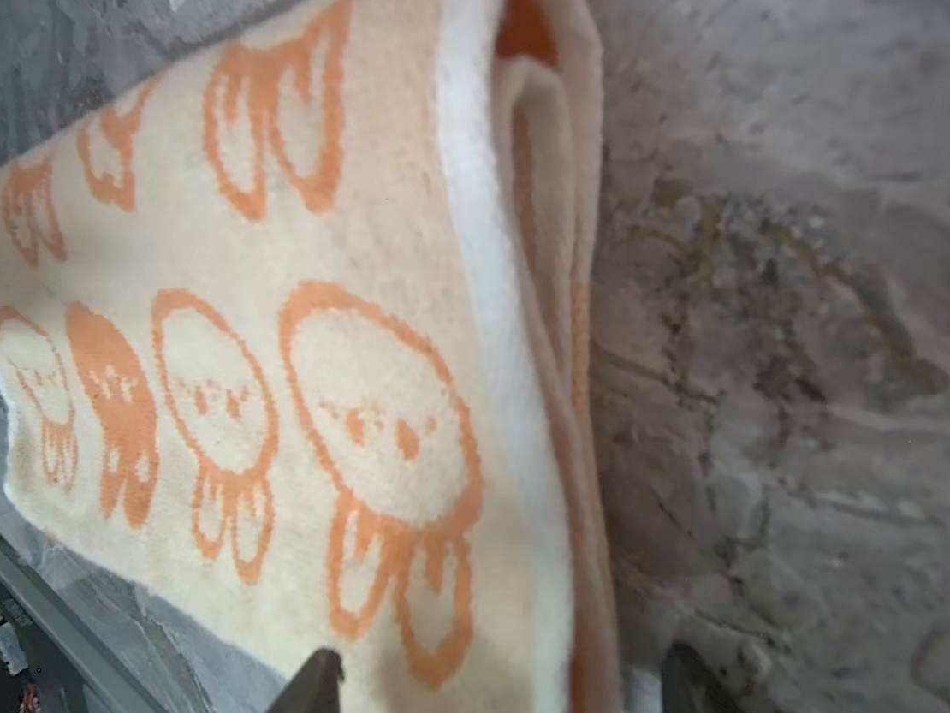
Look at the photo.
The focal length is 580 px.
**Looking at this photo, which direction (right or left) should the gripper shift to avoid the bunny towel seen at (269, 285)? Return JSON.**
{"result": "right"}

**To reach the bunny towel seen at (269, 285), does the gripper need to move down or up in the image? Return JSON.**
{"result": "up"}

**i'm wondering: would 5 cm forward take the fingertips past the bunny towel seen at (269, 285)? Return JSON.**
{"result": true}

